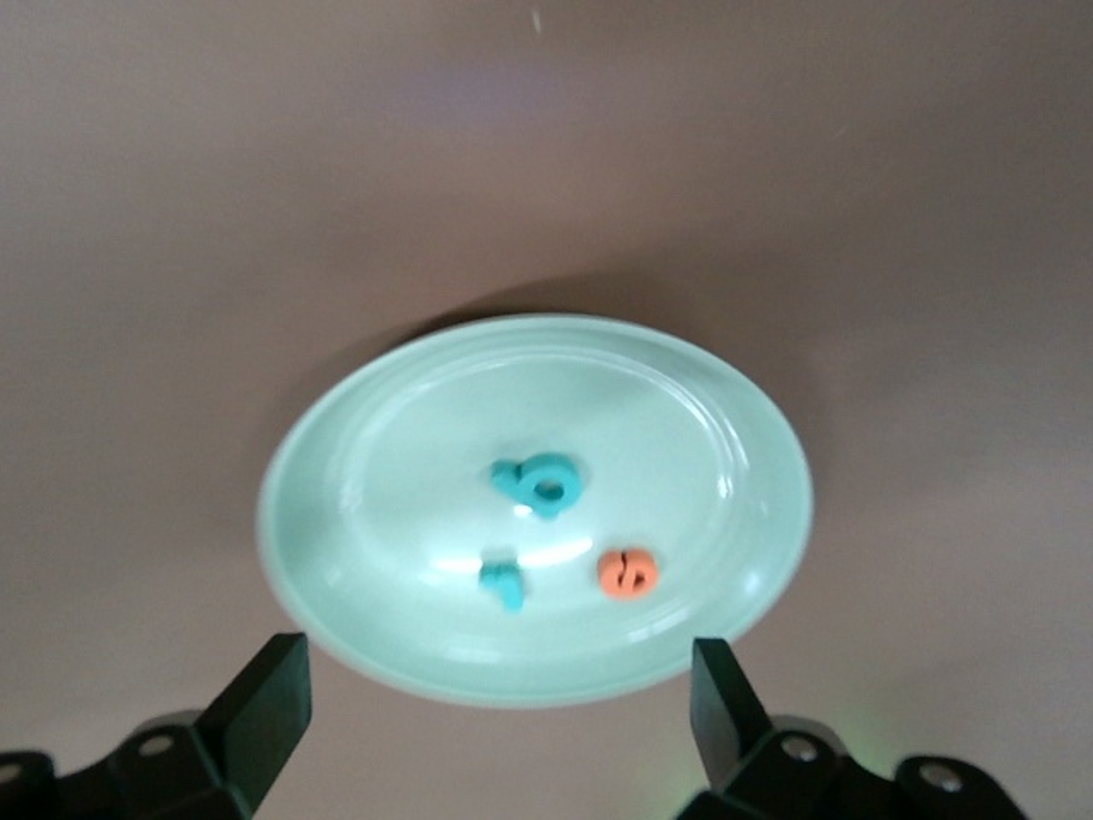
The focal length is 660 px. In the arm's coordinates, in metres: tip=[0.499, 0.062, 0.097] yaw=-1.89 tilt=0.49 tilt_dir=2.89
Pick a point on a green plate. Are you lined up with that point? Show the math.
Green plate: pixel (376, 496)
Spot straight below the gripper: (508, 436)
Offset right in the picture: about -0.051 m
Offset up in the picture: about -0.026 m
Picture right, in the arm's axes = (cos(yaw), sin(yaw)) = (cos(-1.89), sin(-1.89)) = (-0.314, -0.949)
Picture up, in the arm's axes = (-sin(yaw), cos(yaw)) = (0.949, -0.314)
Move = offset right * picture right + offset up * picture up = -0.051 * (-0.314, -0.949) + (-0.026) * (0.949, -0.314) = (-0.009, 0.057) m
New position = tip + move = (0.499, 0.062) + (-0.009, 0.057) = (0.490, 0.119) m
Distance to move = sqrt((-0.009)^2 + 0.057^2) = 0.058 m
Lined up (within 0.02 m)? 0.058 >= 0.02, so no
